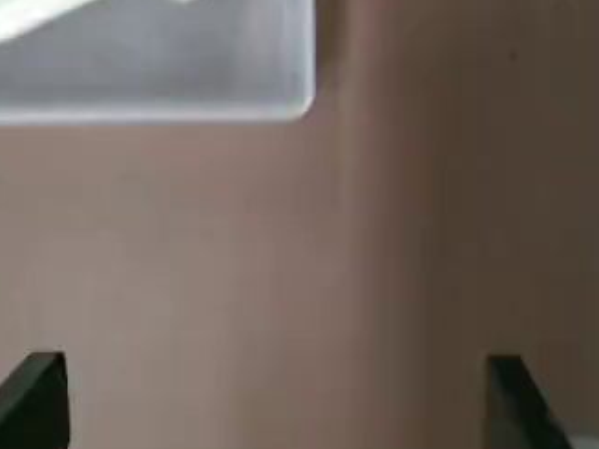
In this picture, how far from the camera is the box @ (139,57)? (in mm) Answer: The box sits about 569mm away.
Compared with the jaws, is the box on the left or the right? Answer: Confirmed: left.
Up or down, in the image from the gripper's camera, to point the fingers at the box? Answer: In the picture, up.
